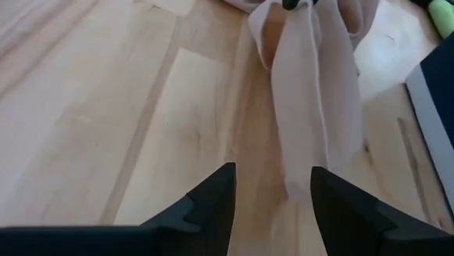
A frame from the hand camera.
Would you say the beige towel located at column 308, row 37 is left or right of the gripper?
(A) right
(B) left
A
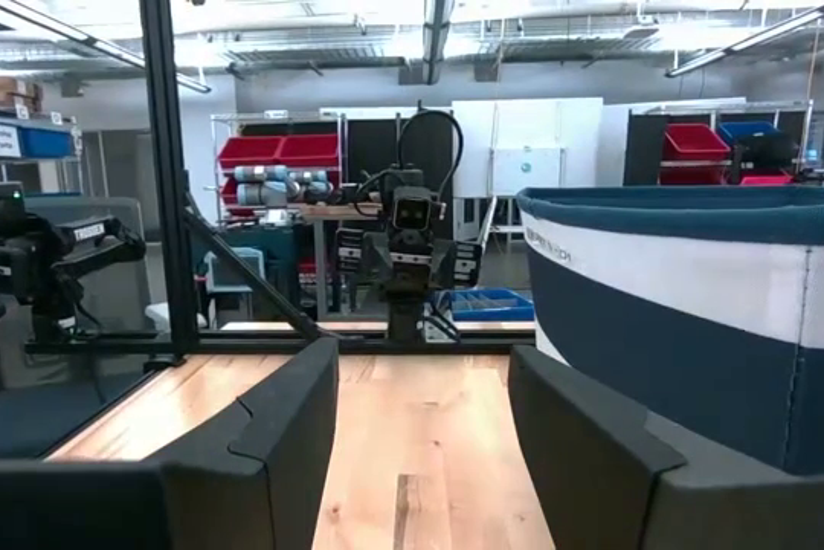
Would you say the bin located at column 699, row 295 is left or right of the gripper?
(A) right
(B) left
A
